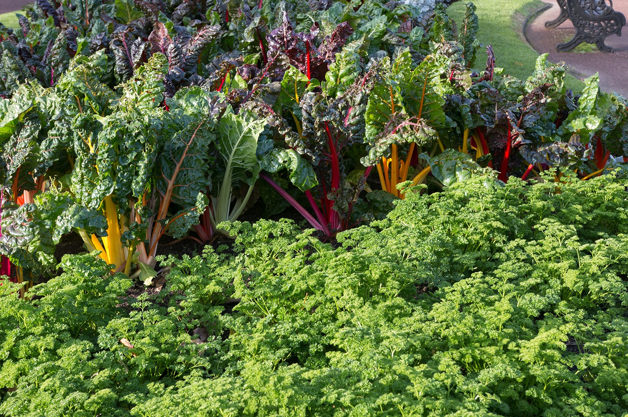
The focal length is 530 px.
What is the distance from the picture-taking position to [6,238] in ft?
10.9

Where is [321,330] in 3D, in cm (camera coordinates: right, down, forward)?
(4, 63, 273)

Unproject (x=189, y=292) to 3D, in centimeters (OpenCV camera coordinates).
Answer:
(-73, 49, 309)

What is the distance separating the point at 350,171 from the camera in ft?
15.3

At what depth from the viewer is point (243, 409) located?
2.17 m

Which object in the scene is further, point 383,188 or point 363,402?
point 383,188

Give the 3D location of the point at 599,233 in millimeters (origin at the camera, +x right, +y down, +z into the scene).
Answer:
(1920, 167, 3549)

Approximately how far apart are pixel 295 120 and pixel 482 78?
6.26 feet

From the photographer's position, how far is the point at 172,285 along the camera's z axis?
3.17 meters

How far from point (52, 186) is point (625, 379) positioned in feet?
12.1

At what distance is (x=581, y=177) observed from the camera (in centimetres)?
480

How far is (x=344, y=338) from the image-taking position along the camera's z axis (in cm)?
252

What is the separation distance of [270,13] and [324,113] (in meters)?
2.78

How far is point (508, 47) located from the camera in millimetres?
8883

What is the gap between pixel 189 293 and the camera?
121 inches

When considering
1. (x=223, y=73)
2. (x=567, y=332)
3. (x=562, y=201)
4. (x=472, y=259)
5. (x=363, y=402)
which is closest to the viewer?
(x=363, y=402)

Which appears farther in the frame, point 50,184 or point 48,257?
point 50,184

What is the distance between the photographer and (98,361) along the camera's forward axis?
2531 millimetres

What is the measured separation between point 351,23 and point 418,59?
3.08 ft

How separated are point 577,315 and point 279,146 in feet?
8.53

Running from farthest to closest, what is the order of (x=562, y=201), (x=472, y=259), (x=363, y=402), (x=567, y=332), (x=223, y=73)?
(x=223, y=73)
(x=562, y=201)
(x=472, y=259)
(x=567, y=332)
(x=363, y=402)

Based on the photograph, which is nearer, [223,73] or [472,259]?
[472,259]

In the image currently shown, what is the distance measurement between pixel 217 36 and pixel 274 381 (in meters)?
4.22
